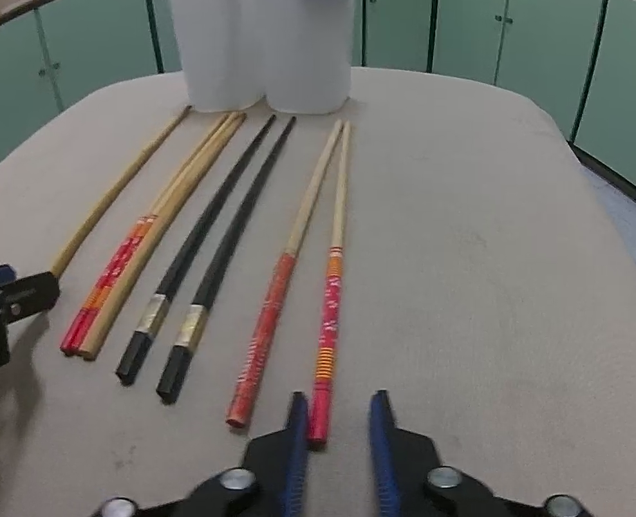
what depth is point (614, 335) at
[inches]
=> 5.3 in.
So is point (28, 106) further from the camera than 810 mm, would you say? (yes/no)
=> Yes.
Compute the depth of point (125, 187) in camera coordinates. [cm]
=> 24.0 cm.
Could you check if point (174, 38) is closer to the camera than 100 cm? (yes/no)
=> No.
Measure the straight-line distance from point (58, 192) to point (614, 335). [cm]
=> 35.3 cm.
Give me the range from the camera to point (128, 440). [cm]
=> 11.3 cm.
